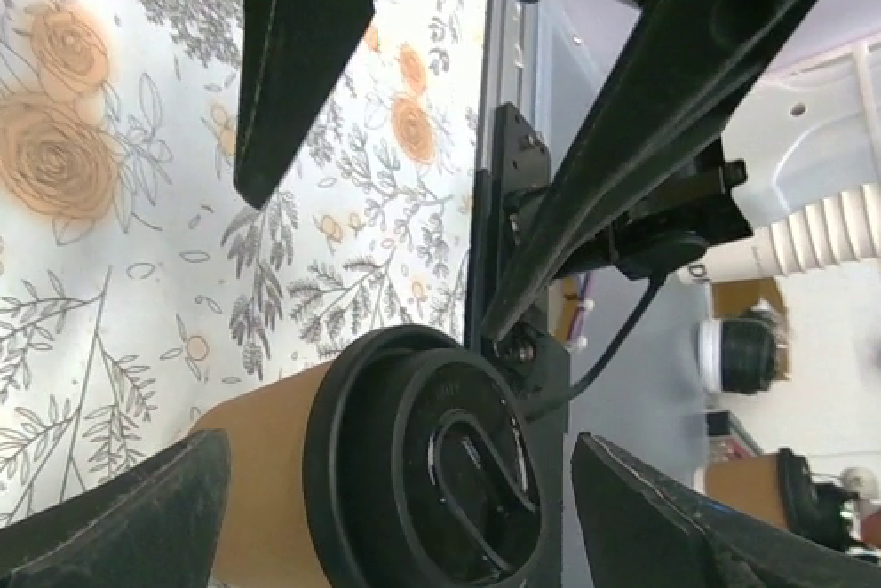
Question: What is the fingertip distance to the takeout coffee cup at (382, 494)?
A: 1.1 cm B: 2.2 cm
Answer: B

